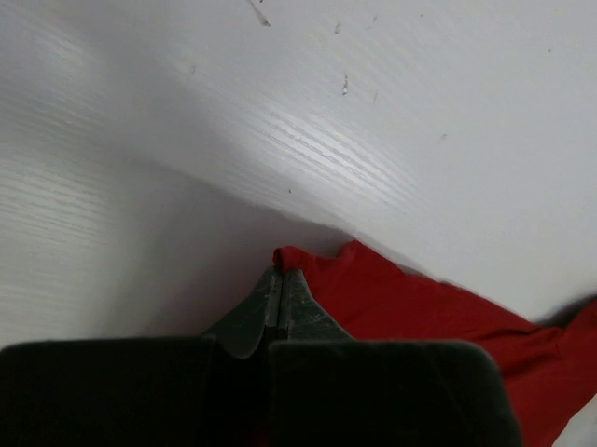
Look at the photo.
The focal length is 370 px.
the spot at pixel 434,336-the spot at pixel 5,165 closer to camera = The spot at pixel 5,165
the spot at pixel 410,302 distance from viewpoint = 262 mm
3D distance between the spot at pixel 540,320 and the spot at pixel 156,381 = 429 mm
